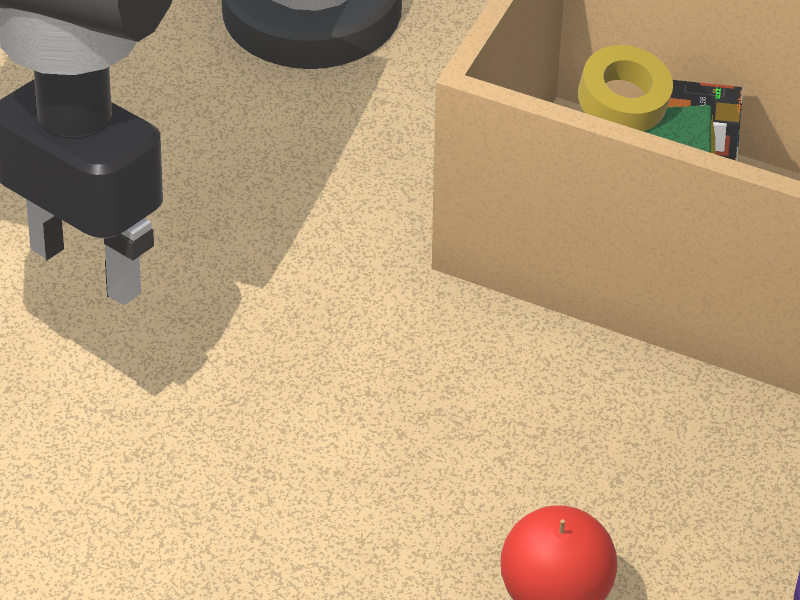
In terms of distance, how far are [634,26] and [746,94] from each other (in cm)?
8.9

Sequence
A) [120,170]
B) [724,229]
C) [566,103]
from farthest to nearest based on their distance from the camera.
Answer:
[566,103] → [724,229] → [120,170]

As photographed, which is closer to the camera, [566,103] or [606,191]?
[606,191]

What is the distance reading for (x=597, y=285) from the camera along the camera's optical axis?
154.3 cm

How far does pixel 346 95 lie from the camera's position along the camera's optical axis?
1.72 meters

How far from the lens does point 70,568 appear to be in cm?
144.0

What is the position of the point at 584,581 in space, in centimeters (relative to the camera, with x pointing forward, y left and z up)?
(137.5, -10.6, -16.1)

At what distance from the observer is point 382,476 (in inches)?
58.56

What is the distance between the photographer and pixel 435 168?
1.53m

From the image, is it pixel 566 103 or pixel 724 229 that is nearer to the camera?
pixel 724 229

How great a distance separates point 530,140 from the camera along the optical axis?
1.48 meters

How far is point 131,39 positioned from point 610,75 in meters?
0.39

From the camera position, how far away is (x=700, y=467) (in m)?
1.49

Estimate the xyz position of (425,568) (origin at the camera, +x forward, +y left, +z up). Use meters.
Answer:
(1.441, -0.015, -0.161)

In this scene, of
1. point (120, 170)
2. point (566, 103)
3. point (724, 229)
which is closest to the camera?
point (120, 170)

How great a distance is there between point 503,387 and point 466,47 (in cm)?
21.8

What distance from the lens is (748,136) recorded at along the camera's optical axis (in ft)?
5.44

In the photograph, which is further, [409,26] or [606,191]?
[409,26]

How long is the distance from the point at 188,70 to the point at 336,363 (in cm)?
29.8

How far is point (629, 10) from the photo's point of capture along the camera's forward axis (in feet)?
5.33

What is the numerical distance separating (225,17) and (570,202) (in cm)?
37.0

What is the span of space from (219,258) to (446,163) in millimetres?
183

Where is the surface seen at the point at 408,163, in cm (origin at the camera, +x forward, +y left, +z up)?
(167.0, -0.6, 9.5)
